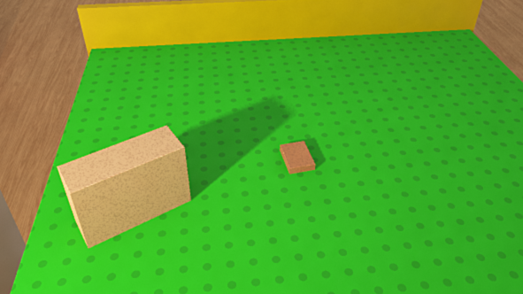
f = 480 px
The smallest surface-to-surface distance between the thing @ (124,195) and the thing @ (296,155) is 0.174 meters.
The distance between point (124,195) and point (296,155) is 0.304 meters.
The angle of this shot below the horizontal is 42°.
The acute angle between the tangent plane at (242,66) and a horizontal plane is 0°.
